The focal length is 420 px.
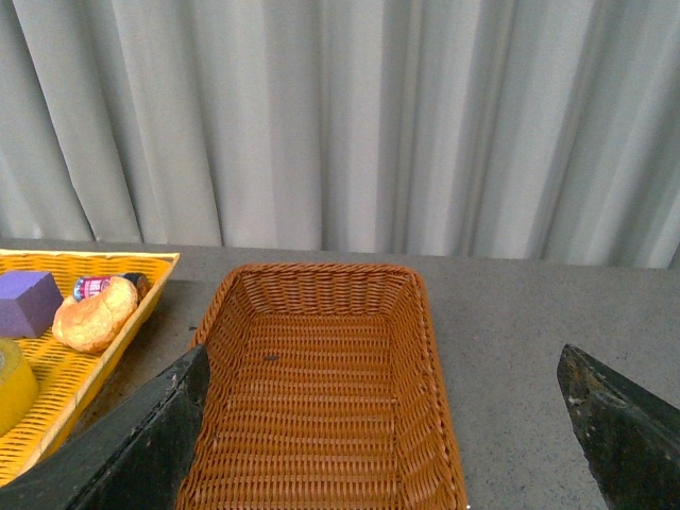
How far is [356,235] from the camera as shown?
711mm

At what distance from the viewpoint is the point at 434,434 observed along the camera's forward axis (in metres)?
0.34

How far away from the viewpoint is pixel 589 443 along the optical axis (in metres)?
0.09

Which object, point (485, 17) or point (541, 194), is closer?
point (485, 17)

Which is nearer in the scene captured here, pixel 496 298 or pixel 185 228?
pixel 496 298

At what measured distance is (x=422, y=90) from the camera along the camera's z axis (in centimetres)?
60.5

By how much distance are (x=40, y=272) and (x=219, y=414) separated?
31.7cm

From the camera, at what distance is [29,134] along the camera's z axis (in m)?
0.63

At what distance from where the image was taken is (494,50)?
0.57 m

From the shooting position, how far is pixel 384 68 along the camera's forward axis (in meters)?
0.56

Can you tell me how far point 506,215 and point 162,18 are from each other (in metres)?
0.56

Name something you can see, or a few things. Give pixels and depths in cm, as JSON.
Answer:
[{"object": "tape", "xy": [13, 384], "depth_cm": 40.2}, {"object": "brown basket", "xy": [320, 394], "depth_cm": 43.0}]

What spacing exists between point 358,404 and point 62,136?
578 mm

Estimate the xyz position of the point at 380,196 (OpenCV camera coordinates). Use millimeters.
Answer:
(63, -100, 663)

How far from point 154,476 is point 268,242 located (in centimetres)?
65.5

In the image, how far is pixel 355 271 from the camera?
21.05 inches

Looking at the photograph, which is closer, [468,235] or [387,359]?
[387,359]

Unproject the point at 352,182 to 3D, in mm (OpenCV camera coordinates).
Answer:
(18, -122, 660)
